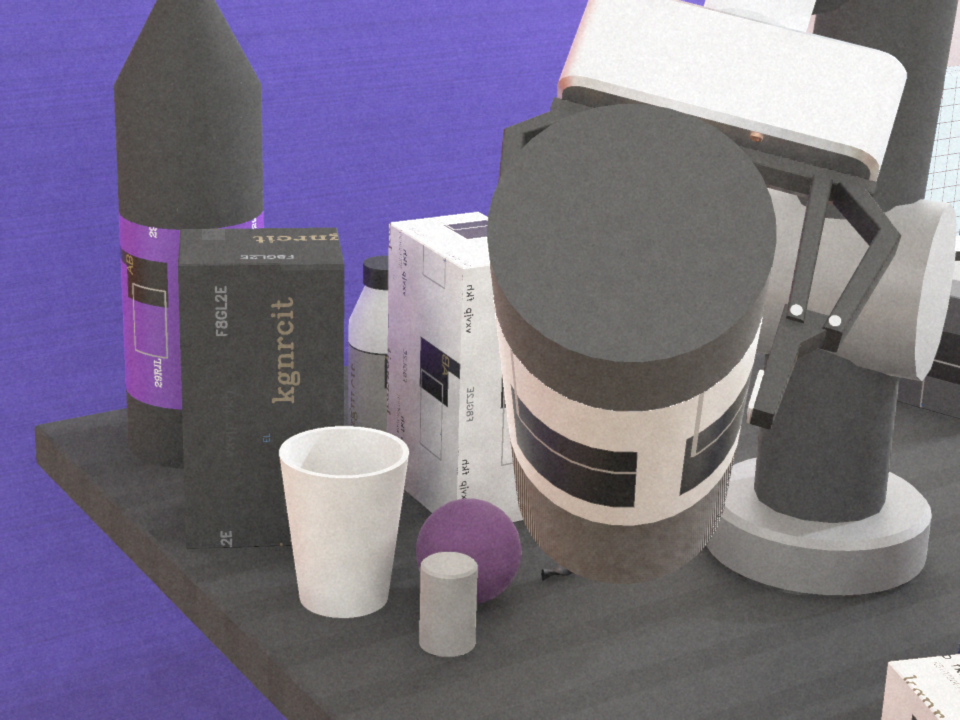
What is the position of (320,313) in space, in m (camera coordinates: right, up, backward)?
(-0.087, 0.025, -1.029)

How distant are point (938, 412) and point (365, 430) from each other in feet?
1.532

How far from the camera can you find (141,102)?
109.7 cm

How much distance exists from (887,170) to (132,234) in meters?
0.447

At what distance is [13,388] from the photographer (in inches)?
53.14

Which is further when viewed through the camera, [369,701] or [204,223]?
[204,223]

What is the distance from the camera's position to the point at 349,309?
1483mm

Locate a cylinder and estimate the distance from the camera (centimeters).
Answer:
(448, 604), 95.0 centimeters

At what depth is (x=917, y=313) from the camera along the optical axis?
0.970m

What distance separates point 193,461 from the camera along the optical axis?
3.444 ft

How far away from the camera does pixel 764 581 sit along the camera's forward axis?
1.039m

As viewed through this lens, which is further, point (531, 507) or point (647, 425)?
point (531, 507)

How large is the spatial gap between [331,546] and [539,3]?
0.647m

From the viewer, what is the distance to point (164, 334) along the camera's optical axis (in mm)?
1143

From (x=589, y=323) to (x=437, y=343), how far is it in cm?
52.2

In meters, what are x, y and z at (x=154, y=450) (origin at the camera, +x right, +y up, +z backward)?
(-0.203, -0.056, -1.174)

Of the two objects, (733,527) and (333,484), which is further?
(733,527)

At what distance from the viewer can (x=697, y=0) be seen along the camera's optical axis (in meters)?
1.572
